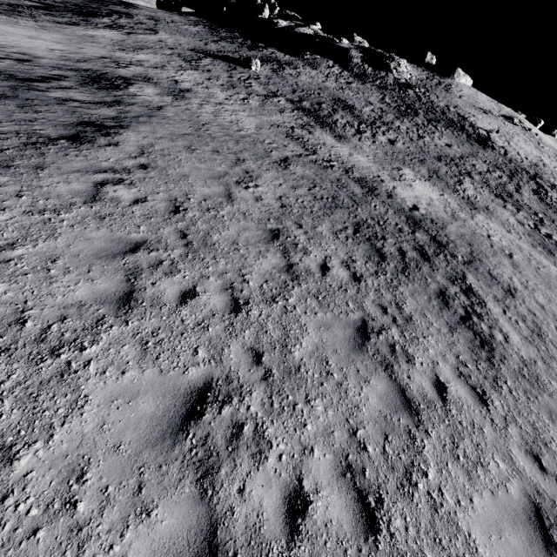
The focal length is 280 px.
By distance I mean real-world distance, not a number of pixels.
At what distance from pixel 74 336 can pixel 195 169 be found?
819 centimetres

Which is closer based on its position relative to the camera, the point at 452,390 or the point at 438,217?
the point at 452,390

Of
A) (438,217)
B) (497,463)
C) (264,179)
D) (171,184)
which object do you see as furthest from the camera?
(438,217)

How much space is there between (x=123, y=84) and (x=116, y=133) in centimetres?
876

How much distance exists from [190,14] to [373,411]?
78.2 m

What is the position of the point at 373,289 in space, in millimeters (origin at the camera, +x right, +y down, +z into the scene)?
(2834, 323, 8281)

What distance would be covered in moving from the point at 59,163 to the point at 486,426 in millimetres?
12838

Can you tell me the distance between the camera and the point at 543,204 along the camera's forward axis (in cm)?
2314

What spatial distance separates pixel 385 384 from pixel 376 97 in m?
40.8

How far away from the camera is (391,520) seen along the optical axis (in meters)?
3.86

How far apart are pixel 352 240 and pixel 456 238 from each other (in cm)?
648

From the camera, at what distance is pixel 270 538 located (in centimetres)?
334

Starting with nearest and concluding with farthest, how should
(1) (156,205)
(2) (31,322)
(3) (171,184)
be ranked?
(2) (31,322)
(1) (156,205)
(3) (171,184)

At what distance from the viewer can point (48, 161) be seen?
27.0 feet

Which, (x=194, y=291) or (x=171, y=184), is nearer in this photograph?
(x=194, y=291)

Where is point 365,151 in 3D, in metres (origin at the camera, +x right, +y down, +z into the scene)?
(6.68, -9.68, 21.28)

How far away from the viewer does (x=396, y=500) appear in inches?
160

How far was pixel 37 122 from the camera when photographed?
10008 millimetres

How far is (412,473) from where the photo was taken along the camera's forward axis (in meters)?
4.45

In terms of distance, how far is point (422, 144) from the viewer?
26375mm

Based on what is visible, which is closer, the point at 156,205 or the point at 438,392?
the point at 438,392

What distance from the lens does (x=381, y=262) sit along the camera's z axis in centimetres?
970

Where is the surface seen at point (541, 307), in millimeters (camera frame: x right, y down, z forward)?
(10066, 1115, 10648)
